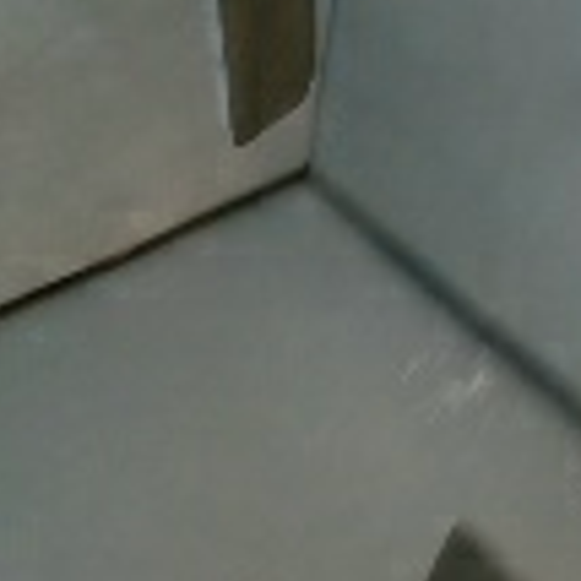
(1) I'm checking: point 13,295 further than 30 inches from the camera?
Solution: no
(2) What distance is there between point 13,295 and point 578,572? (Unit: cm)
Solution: About 30.7 centimetres, straight-line.
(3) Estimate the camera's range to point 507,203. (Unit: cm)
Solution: It's 47.6 centimetres away.
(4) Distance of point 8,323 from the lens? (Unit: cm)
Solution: Estimated at 46.6 centimetres.
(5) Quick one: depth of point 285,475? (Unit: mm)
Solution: Maybe 398 millimetres.
